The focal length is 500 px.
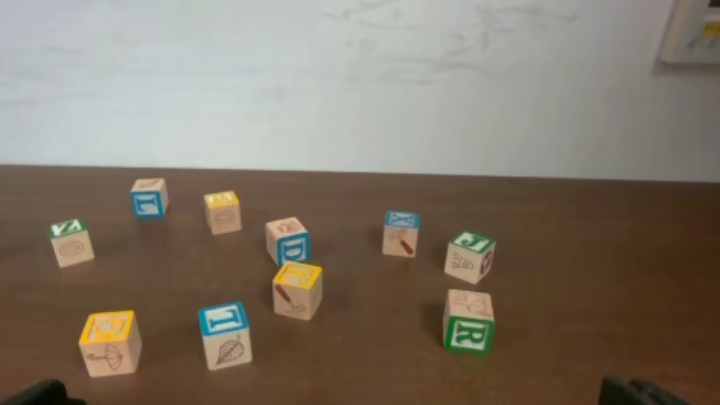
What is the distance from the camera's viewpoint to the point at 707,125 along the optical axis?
619 millimetres

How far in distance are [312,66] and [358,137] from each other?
0.102 m

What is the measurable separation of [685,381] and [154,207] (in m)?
0.476

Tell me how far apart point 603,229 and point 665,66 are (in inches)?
8.17

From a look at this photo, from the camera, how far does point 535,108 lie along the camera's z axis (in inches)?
23.86

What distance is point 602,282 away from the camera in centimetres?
44.0

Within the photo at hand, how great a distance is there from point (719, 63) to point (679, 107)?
0.055 meters

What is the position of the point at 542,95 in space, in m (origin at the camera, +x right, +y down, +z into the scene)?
(0.209, -0.123, 0.599)

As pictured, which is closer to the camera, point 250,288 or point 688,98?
point 250,288

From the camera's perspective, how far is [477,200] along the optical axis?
0.578m

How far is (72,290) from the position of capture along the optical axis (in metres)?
0.392

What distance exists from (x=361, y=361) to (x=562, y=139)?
0.417 m

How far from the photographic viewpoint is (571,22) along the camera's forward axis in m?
0.564

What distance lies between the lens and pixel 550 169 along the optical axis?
0.640m

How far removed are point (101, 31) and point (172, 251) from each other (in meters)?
0.289

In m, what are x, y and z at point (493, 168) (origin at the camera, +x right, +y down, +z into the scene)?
(0.165, -0.042, 0.639)

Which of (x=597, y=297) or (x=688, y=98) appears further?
(x=688, y=98)

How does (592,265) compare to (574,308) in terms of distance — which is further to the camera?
(592,265)

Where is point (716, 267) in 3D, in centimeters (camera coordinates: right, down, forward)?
(32.0, 5.9, 47.2)

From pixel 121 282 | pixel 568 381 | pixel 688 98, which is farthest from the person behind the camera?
pixel 688 98

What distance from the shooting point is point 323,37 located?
56.3cm

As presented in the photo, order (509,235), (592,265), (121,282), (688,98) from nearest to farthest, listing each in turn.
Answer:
1. (121,282)
2. (592,265)
3. (509,235)
4. (688,98)

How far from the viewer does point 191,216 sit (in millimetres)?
515
